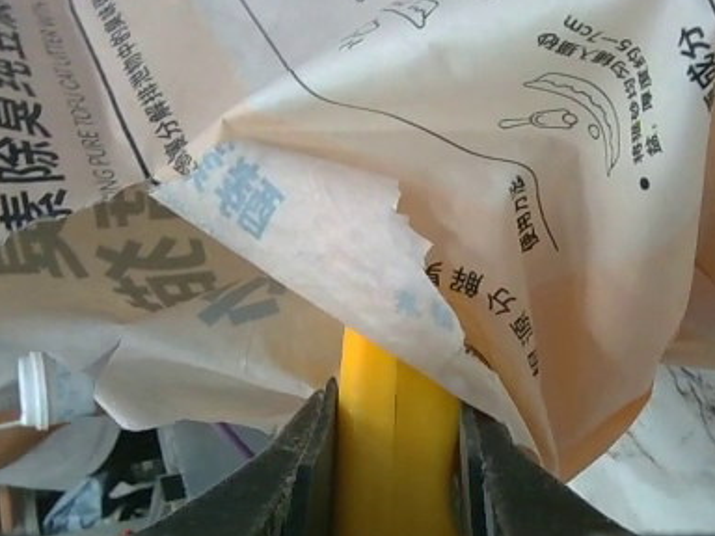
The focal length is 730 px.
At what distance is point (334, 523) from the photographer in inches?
4.43

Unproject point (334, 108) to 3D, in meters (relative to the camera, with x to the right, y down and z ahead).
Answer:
(-0.004, -0.029, 0.138)

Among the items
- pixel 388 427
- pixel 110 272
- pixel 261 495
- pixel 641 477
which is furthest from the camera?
pixel 641 477

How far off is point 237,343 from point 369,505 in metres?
0.06

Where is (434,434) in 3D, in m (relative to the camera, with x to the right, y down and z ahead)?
(0.012, 0.027, 0.116)

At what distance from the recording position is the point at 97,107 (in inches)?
6.26

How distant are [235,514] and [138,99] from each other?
0.10m

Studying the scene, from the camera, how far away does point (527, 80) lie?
13.1cm

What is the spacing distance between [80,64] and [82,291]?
0.162ft

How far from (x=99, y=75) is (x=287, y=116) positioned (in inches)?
2.01

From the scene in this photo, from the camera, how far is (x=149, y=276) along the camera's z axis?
16.0 centimetres

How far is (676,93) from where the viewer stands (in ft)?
0.39

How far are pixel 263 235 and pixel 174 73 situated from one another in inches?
1.95

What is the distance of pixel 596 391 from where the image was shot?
0.13 meters

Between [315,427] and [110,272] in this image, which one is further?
[110,272]

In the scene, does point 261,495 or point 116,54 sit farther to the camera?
point 116,54

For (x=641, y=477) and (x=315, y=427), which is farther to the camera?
(x=641, y=477)

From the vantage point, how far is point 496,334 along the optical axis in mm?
121

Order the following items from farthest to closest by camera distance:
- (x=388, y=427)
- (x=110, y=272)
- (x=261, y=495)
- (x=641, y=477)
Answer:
1. (x=641, y=477)
2. (x=110, y=272)
3. (x=388, y=427)
4. (x=261, y=495)

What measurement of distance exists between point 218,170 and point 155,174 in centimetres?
1.6

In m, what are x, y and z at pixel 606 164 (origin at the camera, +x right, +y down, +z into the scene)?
(0.044, -0.018, 0.127)

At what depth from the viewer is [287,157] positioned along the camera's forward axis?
13.3cm

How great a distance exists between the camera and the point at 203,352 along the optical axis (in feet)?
0.52
